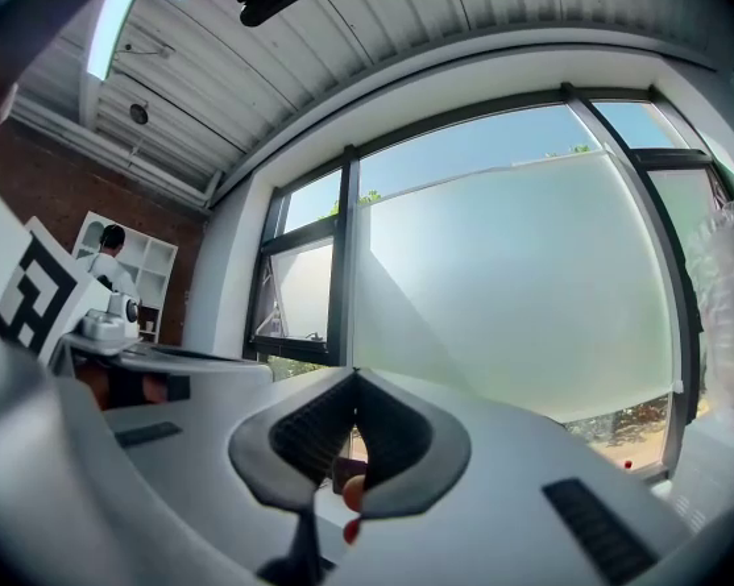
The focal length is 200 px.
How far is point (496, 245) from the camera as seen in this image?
2.606 ft

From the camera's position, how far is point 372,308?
1.058m

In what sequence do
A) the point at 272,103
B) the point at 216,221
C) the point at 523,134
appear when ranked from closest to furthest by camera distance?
the point at 523,134 < the point at 272,103 < the point at 216,221

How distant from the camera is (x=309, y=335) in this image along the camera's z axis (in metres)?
1.510

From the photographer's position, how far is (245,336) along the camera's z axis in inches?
57.05

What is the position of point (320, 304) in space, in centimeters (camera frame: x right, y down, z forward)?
(-33.1, 8.8, 140.7)

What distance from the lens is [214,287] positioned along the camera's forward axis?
1.412 meters

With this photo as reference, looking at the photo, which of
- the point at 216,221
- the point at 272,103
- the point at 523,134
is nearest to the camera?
the point at 523,134

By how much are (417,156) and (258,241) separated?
1485 mm

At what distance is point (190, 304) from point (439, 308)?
2432 millimetres

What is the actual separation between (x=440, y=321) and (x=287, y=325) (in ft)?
4.231

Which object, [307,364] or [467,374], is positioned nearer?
[467,374]

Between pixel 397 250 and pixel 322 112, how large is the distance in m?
1.187

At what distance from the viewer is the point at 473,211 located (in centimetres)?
86.7

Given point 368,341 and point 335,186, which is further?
point 335,186

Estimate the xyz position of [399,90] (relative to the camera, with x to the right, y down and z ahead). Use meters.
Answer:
(0.215, -1.231, 0.853)

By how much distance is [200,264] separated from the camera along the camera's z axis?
1.821 metres

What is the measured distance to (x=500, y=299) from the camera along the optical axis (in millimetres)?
755

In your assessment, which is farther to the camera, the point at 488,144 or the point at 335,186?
the point at 335,186

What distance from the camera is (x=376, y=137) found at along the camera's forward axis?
1238mm

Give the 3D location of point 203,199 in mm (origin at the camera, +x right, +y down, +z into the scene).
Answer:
(-1833, -1011, 1681)

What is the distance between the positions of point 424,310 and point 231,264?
57.49 inches

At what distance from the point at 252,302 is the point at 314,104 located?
164.8 centimetres
